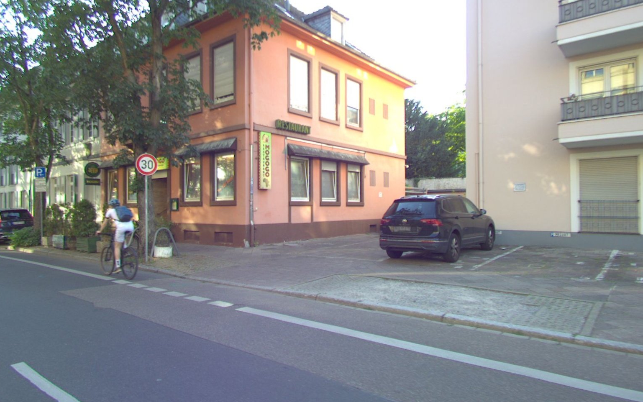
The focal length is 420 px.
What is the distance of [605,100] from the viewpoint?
1131 cm

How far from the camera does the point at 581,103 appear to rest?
11608mm

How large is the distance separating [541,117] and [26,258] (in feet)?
56.9

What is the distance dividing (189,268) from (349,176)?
1134 cm

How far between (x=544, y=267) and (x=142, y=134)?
1080 cm

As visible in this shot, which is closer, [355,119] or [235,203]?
[235,203]

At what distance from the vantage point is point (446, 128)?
39768mm

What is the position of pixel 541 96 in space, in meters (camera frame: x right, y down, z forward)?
(6.71, -3.11, 13.21)

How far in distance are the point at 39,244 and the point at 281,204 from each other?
34.9ft

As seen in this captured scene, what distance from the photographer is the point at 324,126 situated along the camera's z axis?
18.2 m

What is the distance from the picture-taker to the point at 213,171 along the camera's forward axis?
15491 millimetres

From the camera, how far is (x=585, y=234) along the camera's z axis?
1253cm

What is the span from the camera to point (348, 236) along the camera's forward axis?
18785mm

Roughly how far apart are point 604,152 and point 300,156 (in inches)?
391

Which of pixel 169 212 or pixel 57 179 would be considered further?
pixel 57 179

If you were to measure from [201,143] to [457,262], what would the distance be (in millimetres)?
10289

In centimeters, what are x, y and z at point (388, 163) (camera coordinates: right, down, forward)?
(355, -196, 2265)

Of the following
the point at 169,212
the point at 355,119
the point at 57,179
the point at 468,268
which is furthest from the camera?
the point at 57,179

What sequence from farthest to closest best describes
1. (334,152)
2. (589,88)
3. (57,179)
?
(57,179), (334,152), (589,88)

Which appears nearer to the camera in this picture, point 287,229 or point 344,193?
point 287,229

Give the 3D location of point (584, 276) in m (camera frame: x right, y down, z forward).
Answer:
(5.00, 1.40, 8.29)

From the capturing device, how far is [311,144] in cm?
1737

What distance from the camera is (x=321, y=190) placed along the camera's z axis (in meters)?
18.0
